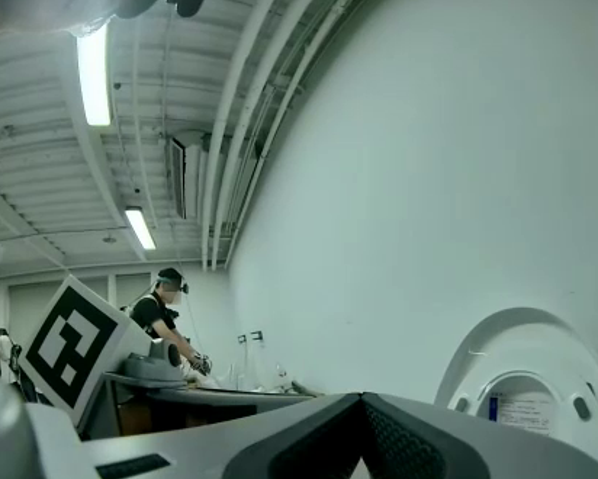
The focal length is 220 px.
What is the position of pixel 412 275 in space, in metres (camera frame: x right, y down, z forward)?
(0.344, 0.101, 0.603)

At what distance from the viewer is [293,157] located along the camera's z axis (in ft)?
5.14

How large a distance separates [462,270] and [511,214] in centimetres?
18.8

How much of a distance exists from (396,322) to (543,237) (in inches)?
19.76

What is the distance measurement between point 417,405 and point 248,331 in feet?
10.25

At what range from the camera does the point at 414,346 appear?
21.93 inches

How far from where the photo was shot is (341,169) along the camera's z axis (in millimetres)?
1023

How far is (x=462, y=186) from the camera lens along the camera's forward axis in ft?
1.58

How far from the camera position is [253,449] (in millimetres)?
52

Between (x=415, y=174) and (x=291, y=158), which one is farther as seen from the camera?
(x=291, y=158)

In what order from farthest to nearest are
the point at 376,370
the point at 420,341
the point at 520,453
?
the point at 376,370 > the point at 420,341 > the point at 520,453

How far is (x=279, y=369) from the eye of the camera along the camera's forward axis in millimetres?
1401

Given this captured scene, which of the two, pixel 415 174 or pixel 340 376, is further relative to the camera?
pixel 340 376

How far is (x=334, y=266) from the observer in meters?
1.03

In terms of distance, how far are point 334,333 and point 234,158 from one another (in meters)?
1.68

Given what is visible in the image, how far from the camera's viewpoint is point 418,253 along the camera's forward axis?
0.59 metres

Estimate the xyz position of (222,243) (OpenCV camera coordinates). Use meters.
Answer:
(-1.290, 0.039, 3.838)

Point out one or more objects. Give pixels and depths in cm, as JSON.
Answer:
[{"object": "seat", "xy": [537, 389], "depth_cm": 18.3}]
